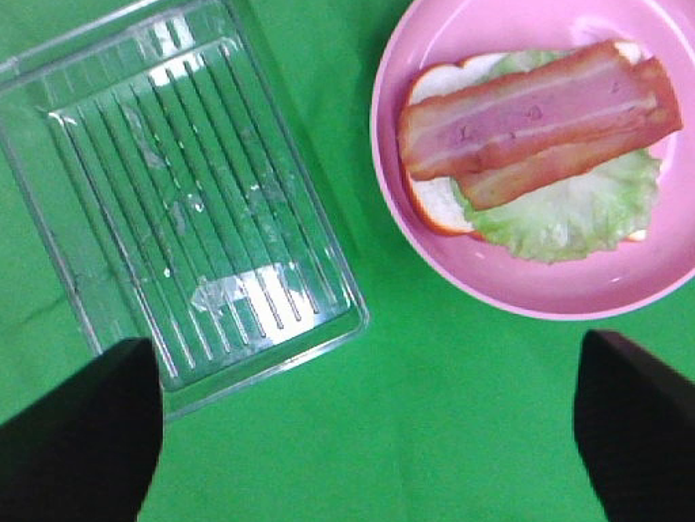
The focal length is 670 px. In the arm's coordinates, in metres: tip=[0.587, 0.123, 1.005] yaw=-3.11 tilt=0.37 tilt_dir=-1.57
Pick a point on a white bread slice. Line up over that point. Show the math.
White bread slice: at (433, 200)
Where the gripper would land: (351, 265)
Gap right in the image ≈ 0.043 m
Gap up in the image ≈ 0.038 m
Image right, in the arm's axes = (cos(yaw), sin(yaw)) = (cos(-3.11), sin(-3.11)) = (-1.000, -0.032)
Image up, in the arm's axes = (-sin(yaw), cos(yaw)) = (0.032, -1.000)
Move = gap right * image right + gap up * image up = 0.043 * (-1.000, -0.032) + 0.038 * (0.032, -1.000) = (-0.042, -0.039) m
New position = tip + move = (0.587, 0.123) + (-0.042, -0.039) = (0.545, 0.084) m
Distance to move = sqrt((-0.042)^2 + (-0.039)^2) = 0.057 m
Lined up already (within 0.02 m)? 0.057 >= 0.02, so no
